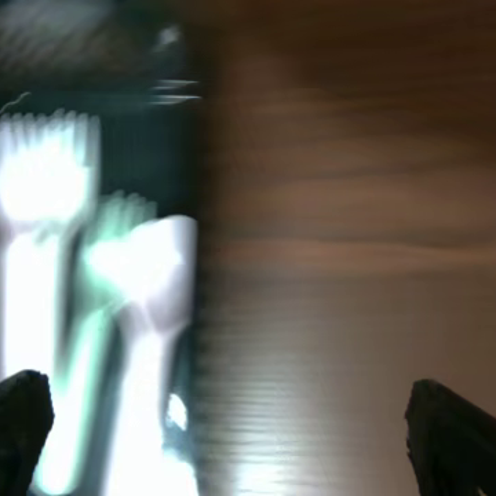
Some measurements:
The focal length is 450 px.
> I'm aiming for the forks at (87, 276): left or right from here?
Left.
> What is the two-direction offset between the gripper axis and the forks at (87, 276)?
7 cm left and 3 cm down.
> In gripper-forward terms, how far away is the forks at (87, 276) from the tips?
12 cm.
